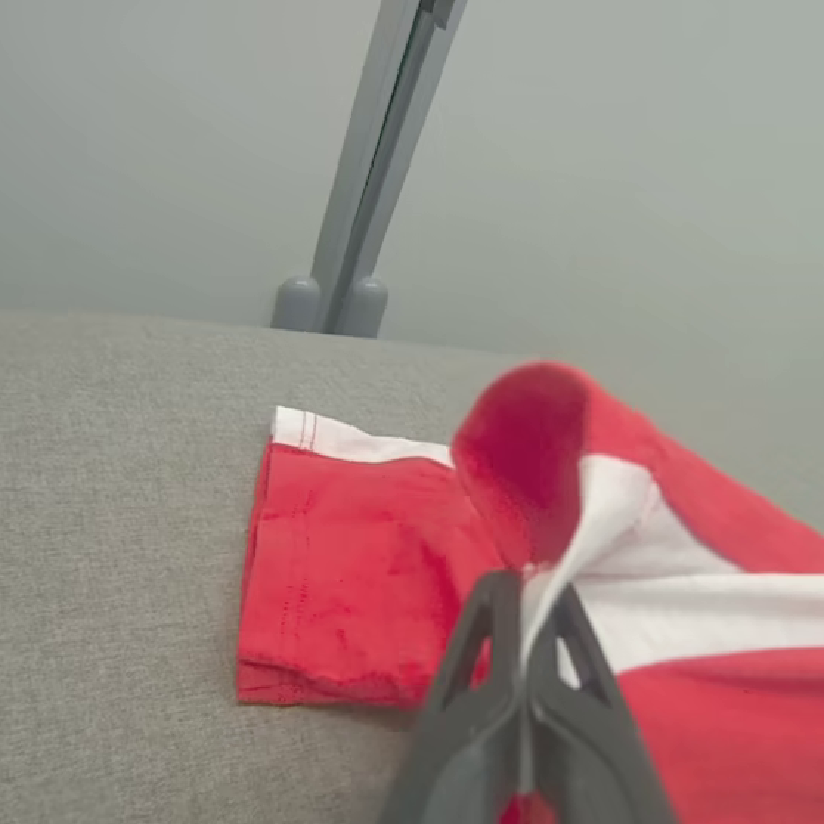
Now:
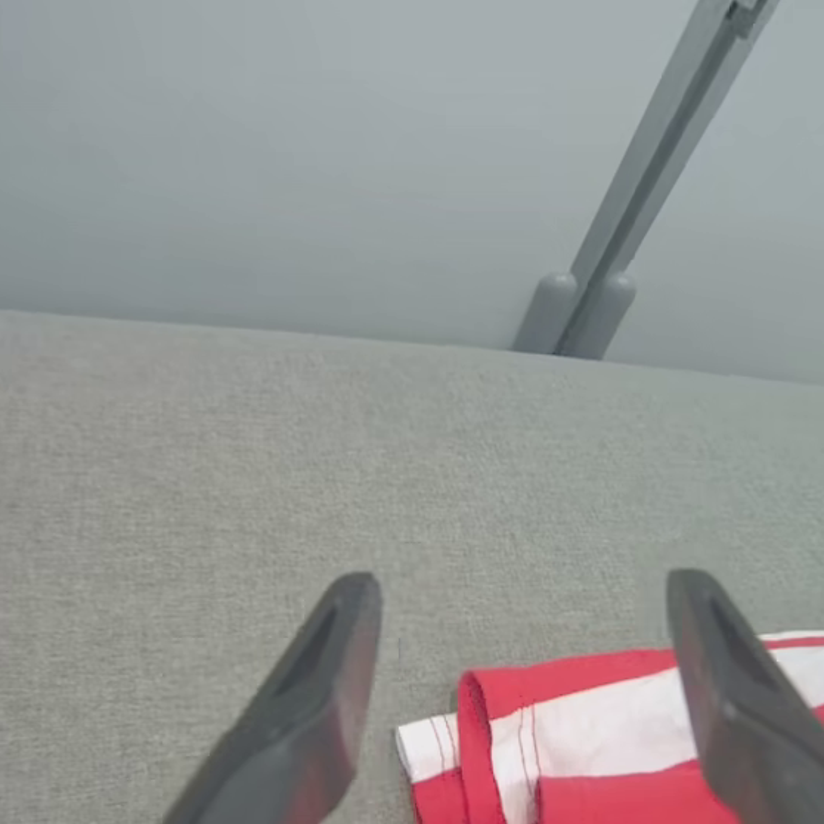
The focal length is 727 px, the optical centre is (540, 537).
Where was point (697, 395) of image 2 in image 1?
[417, 356]
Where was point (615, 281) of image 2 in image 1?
[363, 286]
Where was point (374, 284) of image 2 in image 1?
[81, 292]
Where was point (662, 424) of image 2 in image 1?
[370, 380]
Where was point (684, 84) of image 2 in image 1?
[391, 73]
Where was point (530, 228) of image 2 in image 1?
[254, 226]
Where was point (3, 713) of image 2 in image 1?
out of view
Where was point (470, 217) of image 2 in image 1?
[182, 214]
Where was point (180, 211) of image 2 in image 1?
out of view
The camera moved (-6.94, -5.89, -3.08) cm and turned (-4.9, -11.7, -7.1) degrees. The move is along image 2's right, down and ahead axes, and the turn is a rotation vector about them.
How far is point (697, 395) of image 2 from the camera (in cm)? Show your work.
Same point in image 1: (417, 356)
Lens distortion: small
Without the rotation = (417, 356) rotated by (4.9, 11.7, 7.1) degrees = (593, 286)
Disparity in y = 286 - 395 = -109 px
Pixels from centre = 286 - 537 = -251 px
Depth = (focal length * move down - pixels from centre * move ahead) / disparity = (727 * (-5.89) - (-251) * (-3.08)) / (-109) = (-4282.03 - 773.08) / (-109) = -5055.11 / (-109) = 46.4 cm
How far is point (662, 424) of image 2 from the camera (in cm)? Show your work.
Same point in image 1: (370, 380)
Lens distortion: small
Without the rotation = (370, 380) rotated by (4.9, 11.7, 7.1) degrees = (543, 307)
Disparity in x = 543 - 662 = -119 px
Pixels from centre = 543 - 540 = 3 px
Depth = (focal length * move right - pixels from centre * move ahead) / disparity = (727 * (-6.94) - 3 * (-3.08)) / (-119) = (-5045.38 - (-9.24)) / (-119) = -5036.14 / (-119) = 42.3 cm
